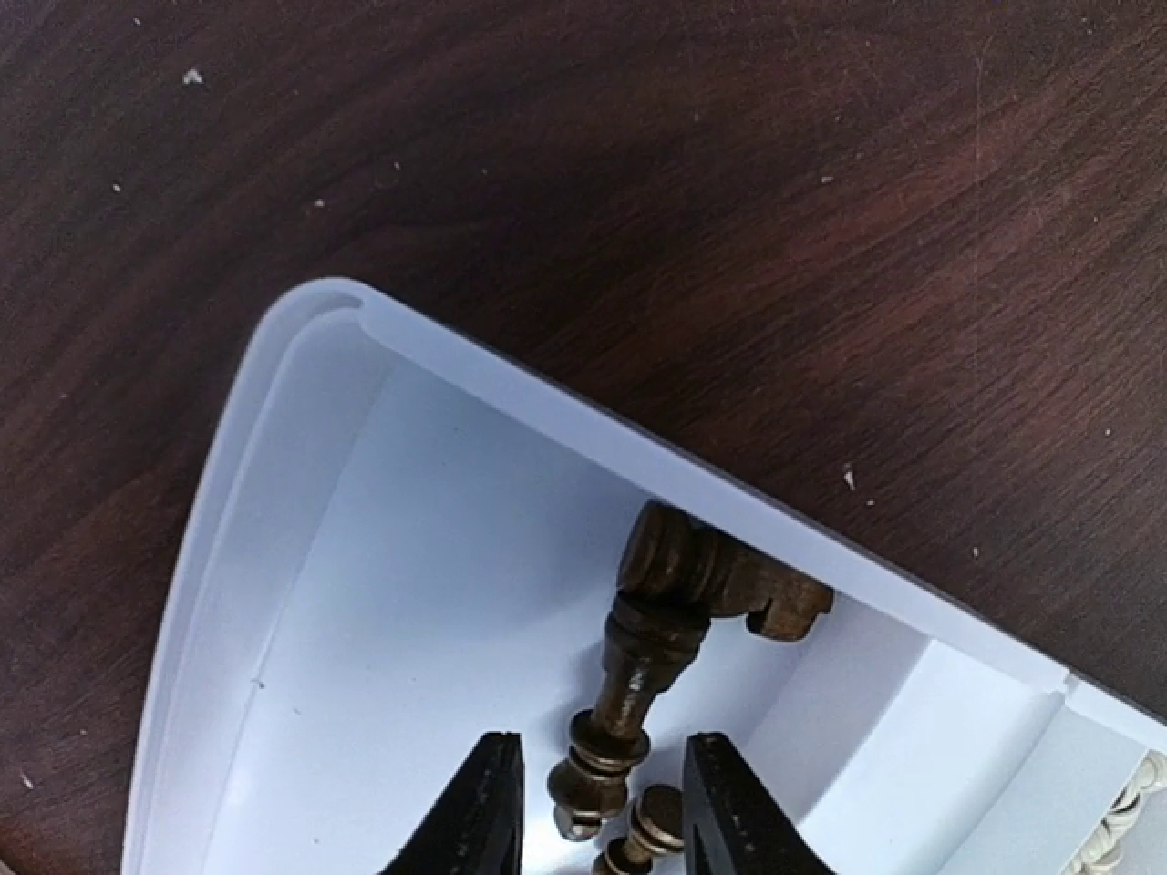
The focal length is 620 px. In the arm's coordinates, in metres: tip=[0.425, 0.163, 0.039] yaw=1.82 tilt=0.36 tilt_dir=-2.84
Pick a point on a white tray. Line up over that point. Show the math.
White tray: pixel (411, 520)
Where the gripper would land: (603, 730)
Gap right in the picture: about -0.036 m
Gap up in the picture: about 0.038 m
Picture right, in the arm's axes = (cos(yaw), sin(yaw)) = (cos(1.82), sin(1.82)) = (-0.247, 0.969)
Picture up, in the arm's axes = (-sin(yaw), cos(yaw)) = (-0.969, -0.247)
Move = gap right * picture right + gap up * picture up = -0.036 * (-0.247, 0.969) + 0.038 * (-0.969, -0.247) = (-0.028, -0.044) m
Target = tip + move = (0.425, 0.163) + (-0.028, -0.044) = (0.397, 0.119) m
Distance to move = sqrt((-0.028)^2 + (-0.044)^2) = 0.052 m
Lined up before the move (within 0.02 m)? 0.052 >= 0.02, so no
